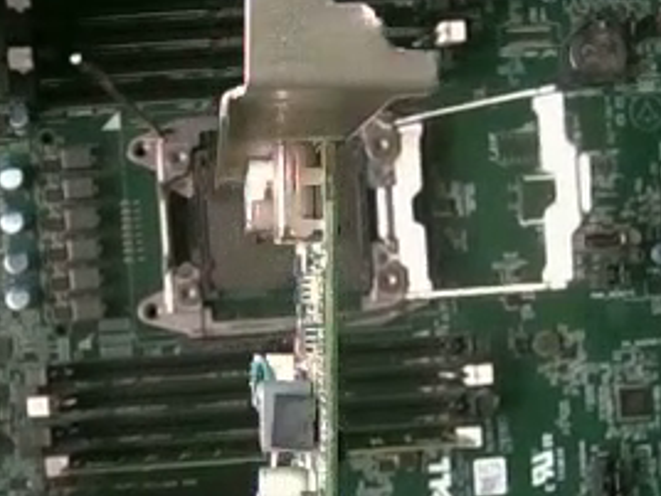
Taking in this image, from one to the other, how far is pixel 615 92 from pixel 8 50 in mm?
209

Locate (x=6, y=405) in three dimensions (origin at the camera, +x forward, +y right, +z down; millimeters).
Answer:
(325, -113, 55)

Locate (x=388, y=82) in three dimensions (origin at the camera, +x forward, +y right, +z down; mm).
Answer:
(125, 7, -20)

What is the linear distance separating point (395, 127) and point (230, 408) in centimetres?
11.2

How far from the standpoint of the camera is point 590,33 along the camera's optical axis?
0.356 metres

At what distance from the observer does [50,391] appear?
32.0cm

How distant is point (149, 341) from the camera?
33.3cm

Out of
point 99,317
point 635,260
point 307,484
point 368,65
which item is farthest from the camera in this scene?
point 635,260

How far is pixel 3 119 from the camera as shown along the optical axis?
1.092 ft

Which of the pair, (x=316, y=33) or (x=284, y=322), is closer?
(x=316, y=33)

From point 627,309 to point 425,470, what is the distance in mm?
91

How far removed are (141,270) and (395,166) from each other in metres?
0.094

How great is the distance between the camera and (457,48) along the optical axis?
346 millimetres

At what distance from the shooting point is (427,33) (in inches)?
13.69

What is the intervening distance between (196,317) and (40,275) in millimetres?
56

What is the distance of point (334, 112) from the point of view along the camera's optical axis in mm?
133

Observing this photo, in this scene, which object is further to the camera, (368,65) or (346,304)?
(346,304)

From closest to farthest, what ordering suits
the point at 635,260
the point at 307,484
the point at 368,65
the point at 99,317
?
1. the point at 368,65
2. the point at 307,484
3. the point at 99,317
4. the point at 635,260

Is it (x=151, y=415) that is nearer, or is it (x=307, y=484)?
(x=307, y=484)

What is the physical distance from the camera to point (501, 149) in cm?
35.5

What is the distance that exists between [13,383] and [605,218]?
216mm

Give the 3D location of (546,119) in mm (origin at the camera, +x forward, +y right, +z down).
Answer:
(308, 64, -38)

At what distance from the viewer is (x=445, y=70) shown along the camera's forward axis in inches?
13.88
